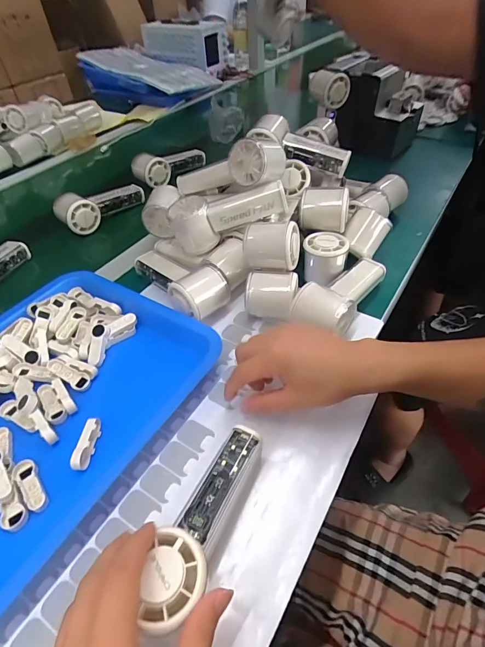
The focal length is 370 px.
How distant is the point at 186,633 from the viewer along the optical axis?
0.205 metres

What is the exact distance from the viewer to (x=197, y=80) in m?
1.046

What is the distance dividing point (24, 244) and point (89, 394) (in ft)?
1.039

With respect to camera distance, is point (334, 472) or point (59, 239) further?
point (59, 239)

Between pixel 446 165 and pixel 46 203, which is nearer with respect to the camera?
pixel 446 165

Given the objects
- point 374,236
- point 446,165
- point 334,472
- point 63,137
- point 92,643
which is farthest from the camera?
point 63,137

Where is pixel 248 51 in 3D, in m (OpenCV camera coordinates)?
(0.025, -1.076, 1.445)

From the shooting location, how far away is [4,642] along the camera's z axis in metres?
0.256

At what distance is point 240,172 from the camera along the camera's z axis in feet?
1.527

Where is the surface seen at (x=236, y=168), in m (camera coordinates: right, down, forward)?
(-0.007, -0.197, 0.465)

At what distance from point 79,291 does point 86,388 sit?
0.149 metres

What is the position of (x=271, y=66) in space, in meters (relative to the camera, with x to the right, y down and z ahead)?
(0.127, -1.117, 1.590)

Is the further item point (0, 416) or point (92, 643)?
point (0, 416)

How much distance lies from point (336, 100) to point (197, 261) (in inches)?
19.70

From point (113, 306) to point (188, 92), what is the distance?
2.681 feet

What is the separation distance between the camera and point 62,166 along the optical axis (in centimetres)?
91.7

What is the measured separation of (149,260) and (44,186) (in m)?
0.606

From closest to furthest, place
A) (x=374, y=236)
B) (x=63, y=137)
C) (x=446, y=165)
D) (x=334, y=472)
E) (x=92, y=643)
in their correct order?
(x=92, y=643), (x=334, y=472), (x=374, y=236), (x=446, y=165), (x=63, y=137)

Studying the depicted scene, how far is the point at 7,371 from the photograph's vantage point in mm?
387

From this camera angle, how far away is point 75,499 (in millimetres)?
319

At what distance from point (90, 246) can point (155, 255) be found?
18.9cm

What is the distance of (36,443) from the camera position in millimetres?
351

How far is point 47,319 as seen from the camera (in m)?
0.440
